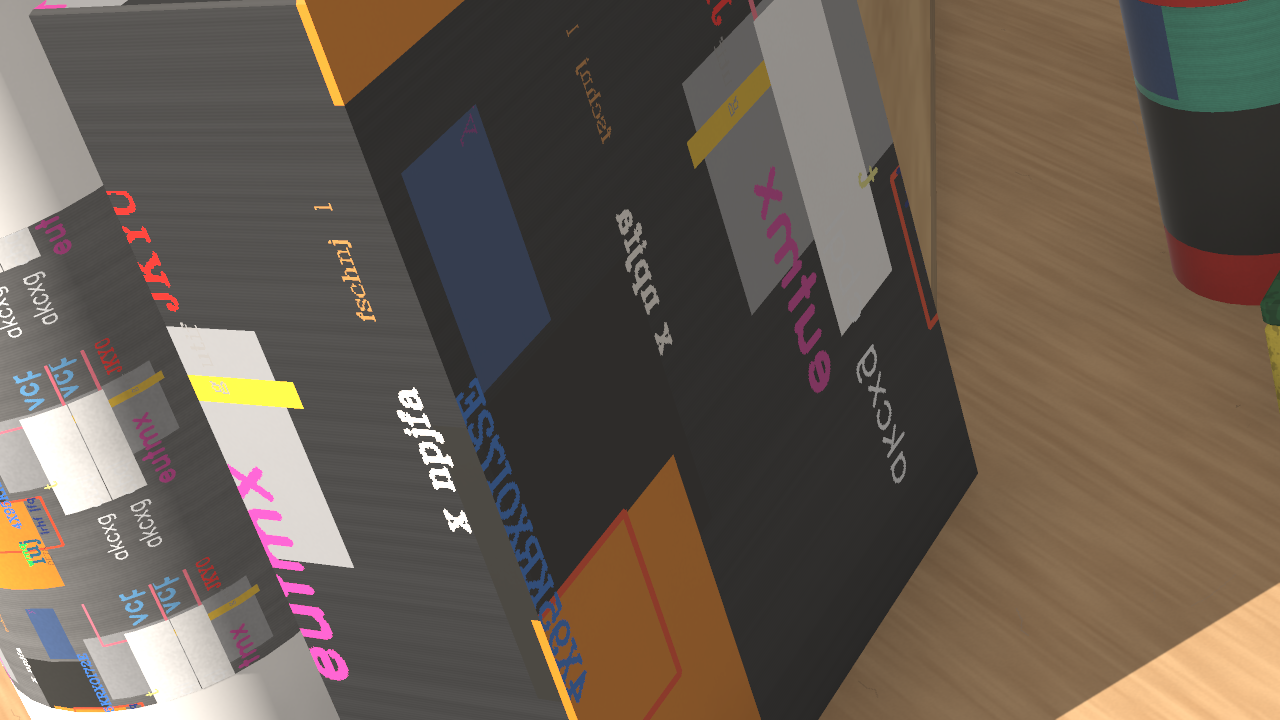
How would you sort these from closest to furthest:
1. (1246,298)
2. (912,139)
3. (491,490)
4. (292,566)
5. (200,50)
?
1. (200,50)
2. (491,490)
3. (292,566)
4. (1246,298)
5. (912,139)

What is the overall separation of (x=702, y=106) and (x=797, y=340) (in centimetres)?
6.2

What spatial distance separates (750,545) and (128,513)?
13.1 centimetres

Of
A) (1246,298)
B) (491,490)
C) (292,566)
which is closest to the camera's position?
(491,490)

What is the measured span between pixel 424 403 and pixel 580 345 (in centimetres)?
3.8

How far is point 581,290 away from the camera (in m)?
0.45

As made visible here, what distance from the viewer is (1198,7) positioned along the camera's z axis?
1.906 feet

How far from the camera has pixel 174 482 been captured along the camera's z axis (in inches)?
20.30

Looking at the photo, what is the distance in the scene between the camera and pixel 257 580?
21.04 inches

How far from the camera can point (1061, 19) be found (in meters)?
0.80

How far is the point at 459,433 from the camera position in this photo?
0.42 m

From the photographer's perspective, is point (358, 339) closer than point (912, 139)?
Yes

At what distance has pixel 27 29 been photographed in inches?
18.53

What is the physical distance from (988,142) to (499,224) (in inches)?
13.40

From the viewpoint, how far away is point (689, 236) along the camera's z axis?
47.8cm

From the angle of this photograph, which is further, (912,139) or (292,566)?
(912,139)

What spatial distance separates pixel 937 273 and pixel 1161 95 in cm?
9.8

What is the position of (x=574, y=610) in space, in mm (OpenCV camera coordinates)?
(-12, 46, 451)

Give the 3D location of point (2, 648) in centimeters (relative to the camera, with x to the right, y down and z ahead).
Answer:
(-14.2, 6.4, 54.6)

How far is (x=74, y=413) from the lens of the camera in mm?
501

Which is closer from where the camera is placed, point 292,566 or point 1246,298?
point 292,566

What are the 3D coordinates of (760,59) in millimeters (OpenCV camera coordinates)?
(24, -61, 497)
